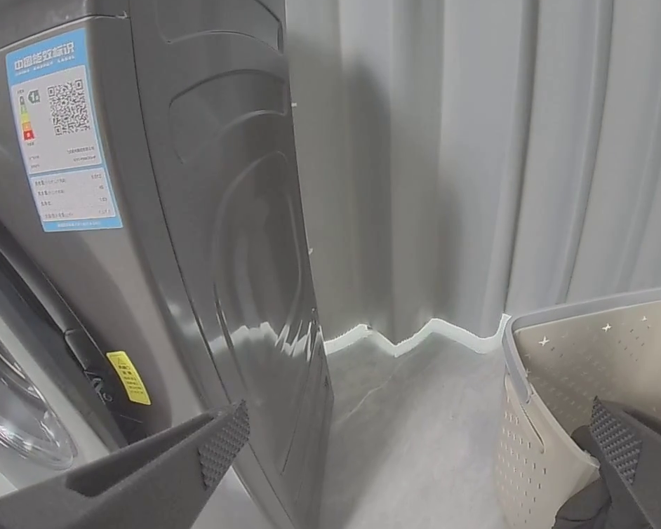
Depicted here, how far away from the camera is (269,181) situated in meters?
0.425

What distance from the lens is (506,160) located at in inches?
25.58

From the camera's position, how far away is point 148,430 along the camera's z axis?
303 mm

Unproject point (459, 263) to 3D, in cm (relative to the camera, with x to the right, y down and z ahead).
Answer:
(30.9, 0.1, 84.6)

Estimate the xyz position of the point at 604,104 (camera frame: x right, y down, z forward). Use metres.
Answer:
(0.604, -0.356, 0.619)

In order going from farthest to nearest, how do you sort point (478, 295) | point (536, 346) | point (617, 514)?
point (478, 295) > point (536, 346) > point (617, 514)

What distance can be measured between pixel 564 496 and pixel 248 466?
0.326m

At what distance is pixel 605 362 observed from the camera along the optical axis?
20.07 inches

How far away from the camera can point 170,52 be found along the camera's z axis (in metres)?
0.213

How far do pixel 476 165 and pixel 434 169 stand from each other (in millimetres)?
97

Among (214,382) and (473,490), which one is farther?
(473,490)

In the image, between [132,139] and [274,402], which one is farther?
[274,402]

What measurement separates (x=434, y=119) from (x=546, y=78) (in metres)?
0.261

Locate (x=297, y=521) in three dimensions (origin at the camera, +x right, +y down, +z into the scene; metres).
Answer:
(-0.058, 0.349, 0.454)

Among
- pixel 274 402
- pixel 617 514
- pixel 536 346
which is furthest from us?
pixel 536 346

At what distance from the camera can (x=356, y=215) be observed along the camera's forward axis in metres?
0.818

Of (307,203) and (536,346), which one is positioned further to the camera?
(307,203)

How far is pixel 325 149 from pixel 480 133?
0.323 metres

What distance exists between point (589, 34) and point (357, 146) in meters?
0.530

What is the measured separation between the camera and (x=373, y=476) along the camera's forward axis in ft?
2.114

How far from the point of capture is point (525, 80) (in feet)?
1.915

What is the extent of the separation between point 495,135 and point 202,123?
0.588 m

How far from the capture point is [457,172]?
0.748 m
